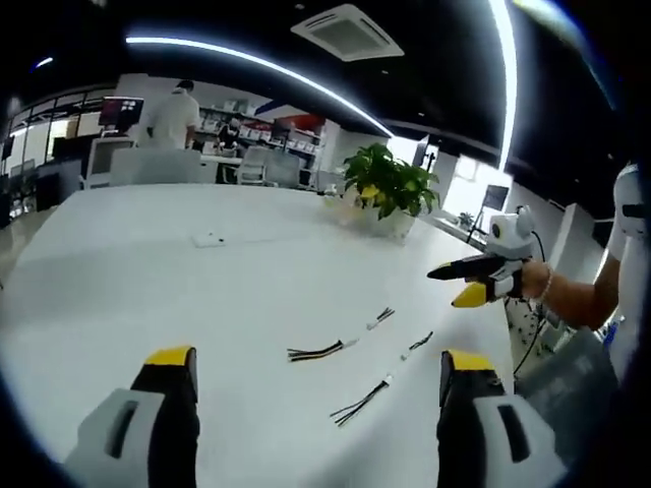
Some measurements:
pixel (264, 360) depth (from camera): 0.19m
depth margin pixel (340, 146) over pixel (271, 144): 1.63m
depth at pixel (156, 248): 0.29m
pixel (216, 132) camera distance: 4.24m
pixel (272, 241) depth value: 0.46m
